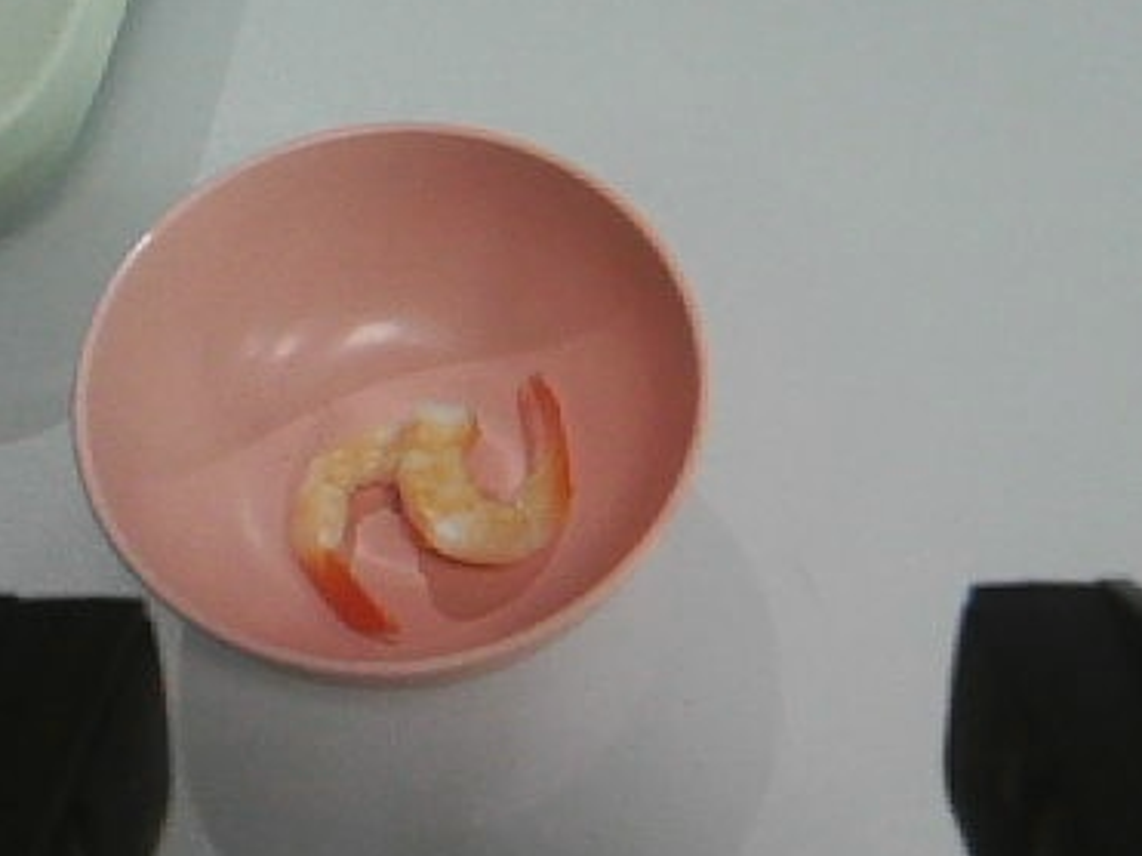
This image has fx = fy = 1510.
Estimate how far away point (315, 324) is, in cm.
37.2
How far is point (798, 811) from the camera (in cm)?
33.3
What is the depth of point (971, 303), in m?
0.41
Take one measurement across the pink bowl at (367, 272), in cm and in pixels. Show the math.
Physical size ≈ 13.2 cm
Opposite edges: (75, 403), (703, 403)
Apparent size = 703 - 75 = 628 px
